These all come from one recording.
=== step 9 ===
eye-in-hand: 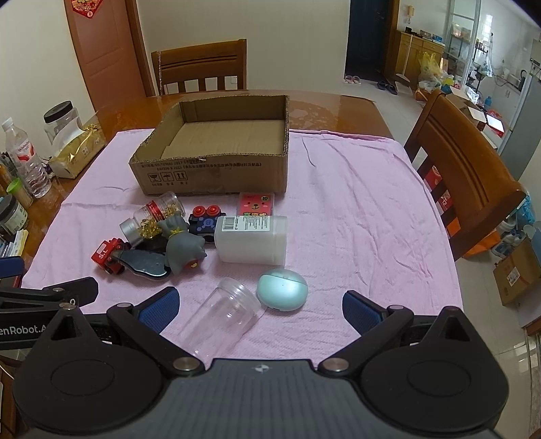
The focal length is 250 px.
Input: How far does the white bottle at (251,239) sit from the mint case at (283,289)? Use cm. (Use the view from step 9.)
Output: 6.7 cm
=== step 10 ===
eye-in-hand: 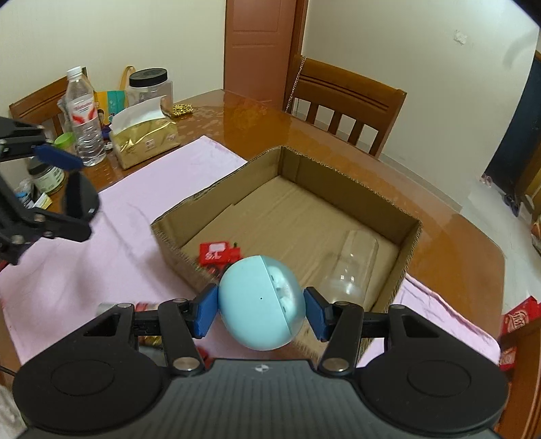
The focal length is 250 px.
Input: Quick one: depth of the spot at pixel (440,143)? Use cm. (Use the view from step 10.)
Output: 155.3 cm
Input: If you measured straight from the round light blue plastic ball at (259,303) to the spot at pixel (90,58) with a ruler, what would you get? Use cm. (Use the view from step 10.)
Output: 129.6 cm
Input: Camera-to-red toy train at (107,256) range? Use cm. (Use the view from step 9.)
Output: 29.9 cm
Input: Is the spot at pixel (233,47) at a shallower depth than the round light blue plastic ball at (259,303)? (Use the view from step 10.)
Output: No
